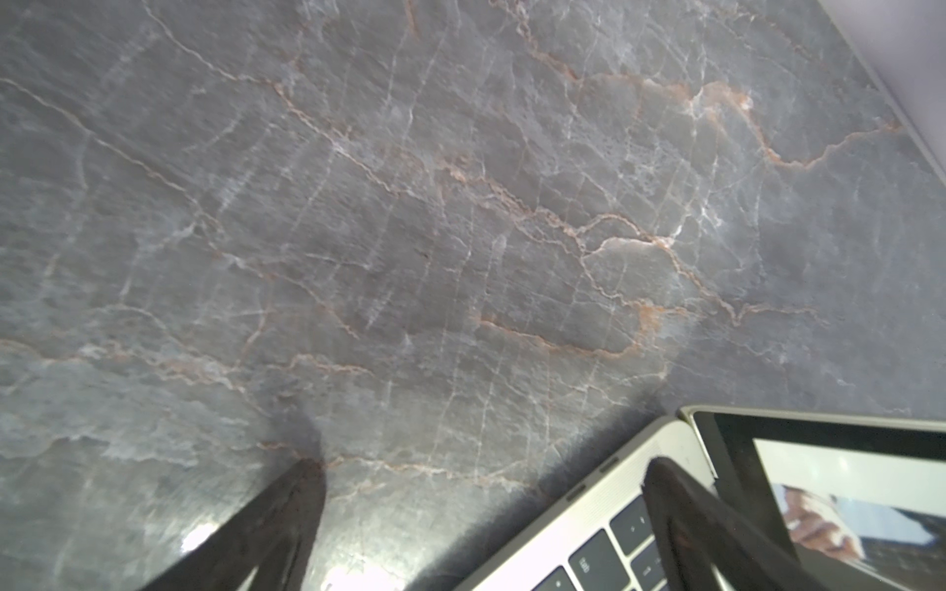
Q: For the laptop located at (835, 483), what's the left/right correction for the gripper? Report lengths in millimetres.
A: Right 105 millimeters.
